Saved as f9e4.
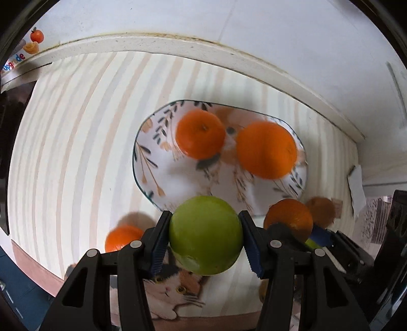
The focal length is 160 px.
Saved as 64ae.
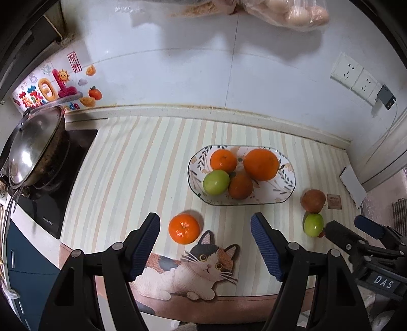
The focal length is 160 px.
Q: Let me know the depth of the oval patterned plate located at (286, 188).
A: 36 centimeters
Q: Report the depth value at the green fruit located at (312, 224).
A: 29 centimeters
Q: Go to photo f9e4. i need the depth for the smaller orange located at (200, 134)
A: 17 centimeters
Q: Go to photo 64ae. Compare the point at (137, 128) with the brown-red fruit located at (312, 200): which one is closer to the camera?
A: the brown-red fruit located at (312, 200)
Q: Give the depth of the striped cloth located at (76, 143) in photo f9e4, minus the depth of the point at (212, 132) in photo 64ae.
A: -27 centimeters
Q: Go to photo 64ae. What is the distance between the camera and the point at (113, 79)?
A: 35 centimeters
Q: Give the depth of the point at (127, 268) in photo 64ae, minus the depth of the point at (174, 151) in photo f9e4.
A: -15 centimeters
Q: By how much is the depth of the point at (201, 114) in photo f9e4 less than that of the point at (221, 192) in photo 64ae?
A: 15 centimeters
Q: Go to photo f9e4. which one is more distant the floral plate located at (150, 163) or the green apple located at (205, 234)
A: the floral plate
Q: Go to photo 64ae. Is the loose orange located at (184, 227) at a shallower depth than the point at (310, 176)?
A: yes
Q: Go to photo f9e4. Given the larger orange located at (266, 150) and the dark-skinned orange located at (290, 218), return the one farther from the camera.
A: the larger orange
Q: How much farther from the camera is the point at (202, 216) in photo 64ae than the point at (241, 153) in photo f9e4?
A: 15 centimeters
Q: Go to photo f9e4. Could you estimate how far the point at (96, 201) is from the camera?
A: 19 centimeters
